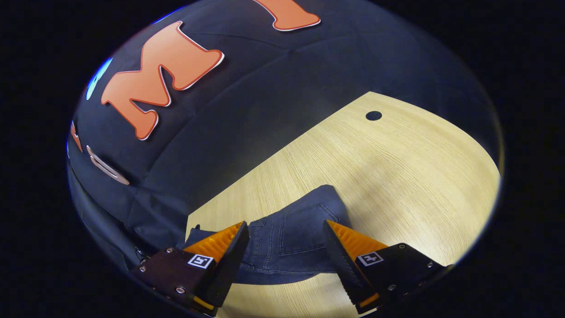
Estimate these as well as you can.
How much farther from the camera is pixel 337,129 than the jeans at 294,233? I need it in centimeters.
Roughly 17.8cm farther from the camera.

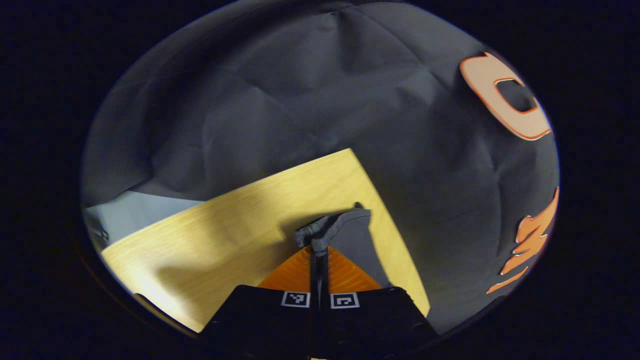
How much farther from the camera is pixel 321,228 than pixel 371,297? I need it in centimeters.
Roughly 11.2cm farther from the camera.

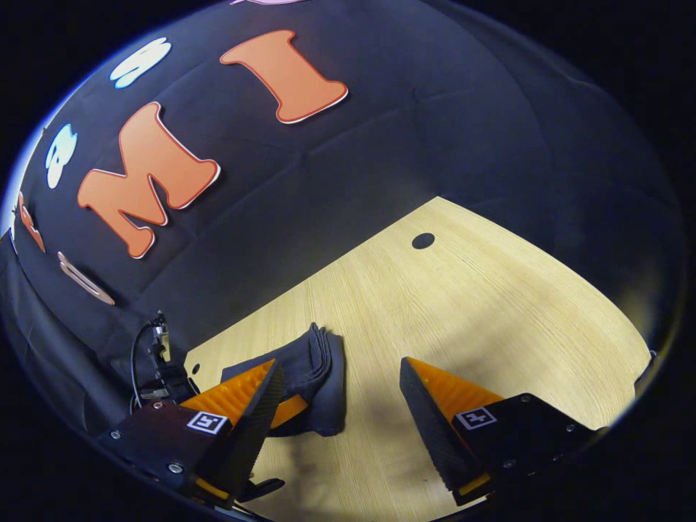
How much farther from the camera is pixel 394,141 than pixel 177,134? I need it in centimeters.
Roughly 15.3cm farther from the camera.

